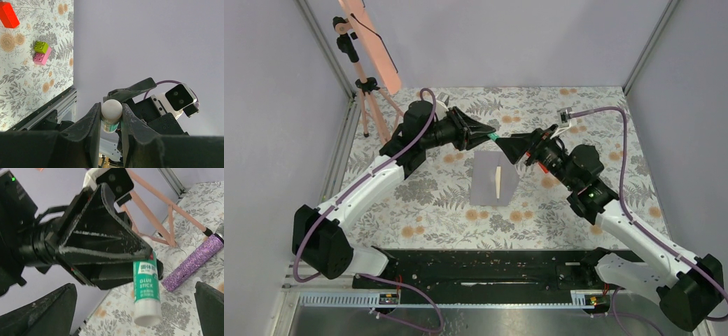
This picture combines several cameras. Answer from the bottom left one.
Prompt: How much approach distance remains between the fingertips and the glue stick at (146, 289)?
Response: The glue stick at (146, 289) is 6 mm ahead.

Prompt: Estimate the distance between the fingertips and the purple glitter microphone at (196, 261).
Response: Around 443 mm, I'd say.

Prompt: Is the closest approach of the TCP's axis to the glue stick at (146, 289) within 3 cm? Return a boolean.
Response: True

